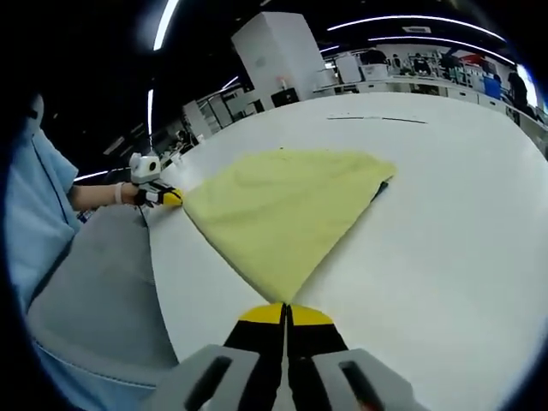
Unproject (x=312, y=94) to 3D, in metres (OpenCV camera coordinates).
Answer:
(0.451, -1.973, 2.354)

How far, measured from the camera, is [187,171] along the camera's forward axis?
0.644 metres

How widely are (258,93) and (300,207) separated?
11.428 ft

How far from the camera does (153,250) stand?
0.868 feet

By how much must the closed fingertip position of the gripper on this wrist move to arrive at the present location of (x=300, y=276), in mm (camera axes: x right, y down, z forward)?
(2, -12, 3)

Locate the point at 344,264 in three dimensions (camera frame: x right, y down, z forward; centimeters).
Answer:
(4.7, 3.5, 13.1)

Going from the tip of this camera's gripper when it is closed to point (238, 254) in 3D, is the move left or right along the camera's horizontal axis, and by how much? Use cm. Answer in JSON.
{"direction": "left", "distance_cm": 5.6}

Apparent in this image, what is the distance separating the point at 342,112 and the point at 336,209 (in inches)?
19.44

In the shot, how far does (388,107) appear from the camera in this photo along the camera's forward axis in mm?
425

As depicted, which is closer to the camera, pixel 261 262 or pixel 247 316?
pixel 247 316

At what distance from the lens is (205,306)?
144 millimetres

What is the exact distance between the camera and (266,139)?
1.677ft

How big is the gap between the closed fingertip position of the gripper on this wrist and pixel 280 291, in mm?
14

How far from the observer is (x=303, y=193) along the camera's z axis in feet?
0.674

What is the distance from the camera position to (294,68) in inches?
79.62

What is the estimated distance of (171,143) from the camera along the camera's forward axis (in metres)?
4.551

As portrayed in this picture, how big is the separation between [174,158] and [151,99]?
14.440 feet

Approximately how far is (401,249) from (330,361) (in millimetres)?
106

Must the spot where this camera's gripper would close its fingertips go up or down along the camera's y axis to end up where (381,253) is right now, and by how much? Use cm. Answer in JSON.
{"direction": "up", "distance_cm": 2.9}

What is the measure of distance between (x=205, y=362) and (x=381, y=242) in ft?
0.465

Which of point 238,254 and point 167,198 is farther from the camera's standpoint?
point 167,198

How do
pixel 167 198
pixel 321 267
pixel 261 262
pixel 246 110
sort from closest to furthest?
pixel 321 267 < pixel 261 262 < pixel 167 198 < pixel 246 110

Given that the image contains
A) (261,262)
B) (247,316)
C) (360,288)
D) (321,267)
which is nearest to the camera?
(247,316)

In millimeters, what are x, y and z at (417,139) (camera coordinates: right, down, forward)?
(236, -141, 232)

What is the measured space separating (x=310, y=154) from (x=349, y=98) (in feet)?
2.389

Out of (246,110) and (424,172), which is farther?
(246,110)

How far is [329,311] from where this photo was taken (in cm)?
10.9
